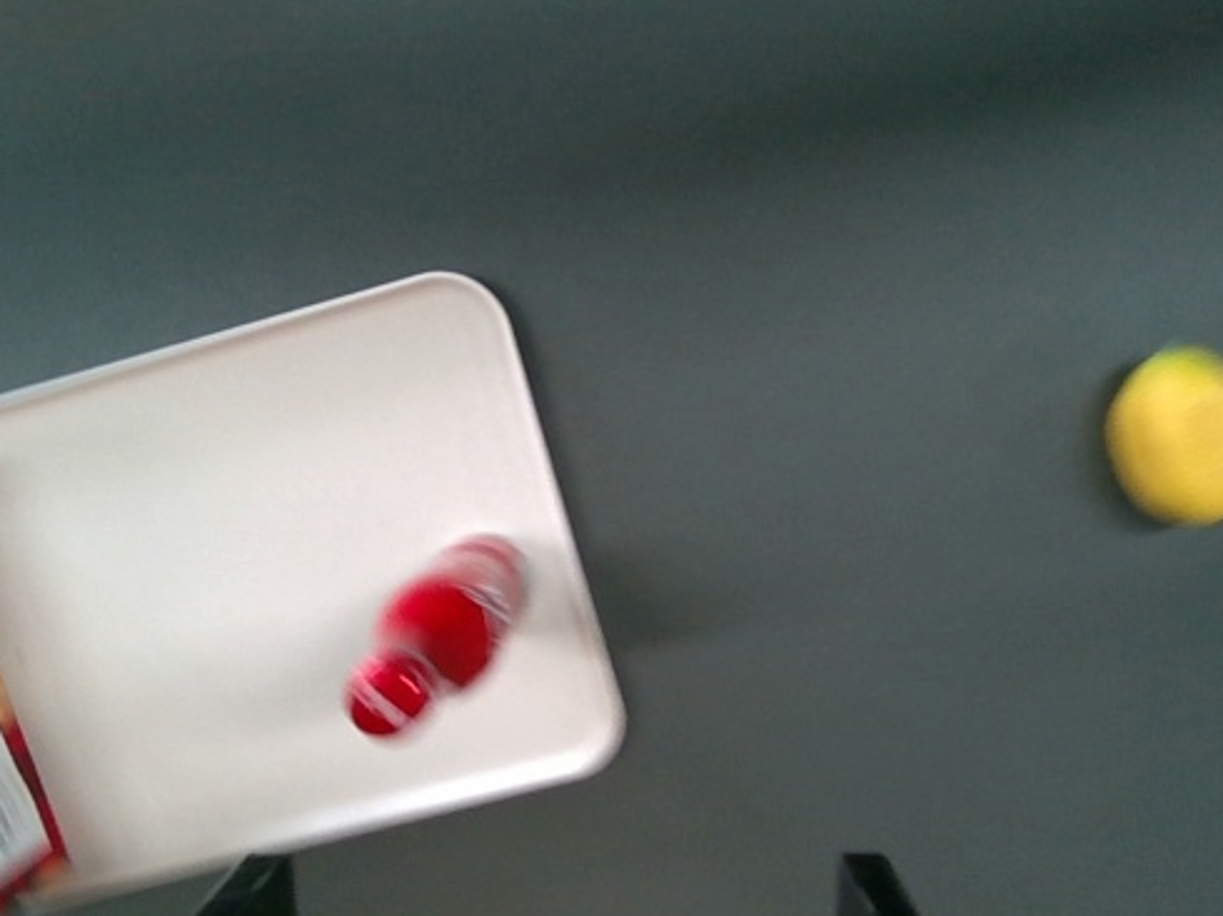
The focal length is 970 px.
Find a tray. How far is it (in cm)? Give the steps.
Location: (190, 520)
Opposite edges: (1, 667), (563, 509)
Size in pixels = √((563 − 1)² + (667 − 509)²) = 584 px
Real size ≈ 30.3 cm
Depth = focal length × real size ÷ size in pixels = 970 × 30.3 ÷ 584 = 50.3 cm
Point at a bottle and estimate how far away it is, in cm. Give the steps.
Location: (440, 630)
Opposite edges: (394, 595), (477, 678)
Size in pixels = √((477 − 394)² + (678 − 595)²) = 117 px
Real size ≈ 4.8 cm
Depth = focal length × real size ÷ size in pixels = 970 × 4.8 ÷ 117 = 39.8 cm
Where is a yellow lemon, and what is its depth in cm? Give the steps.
Location: (1189, 433)
Opposite edges: (1189, 345), (1189, 522)
Size in pixels = 522 − 345 = 177 px
Real size ≈ 8.2 cm
Depth = focal length × real size ÷ size in pixels = 970 × 8.2 ÷ 177 = 44.9 cm
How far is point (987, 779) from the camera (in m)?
0.50
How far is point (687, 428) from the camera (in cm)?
47.5
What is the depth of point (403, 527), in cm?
48.3
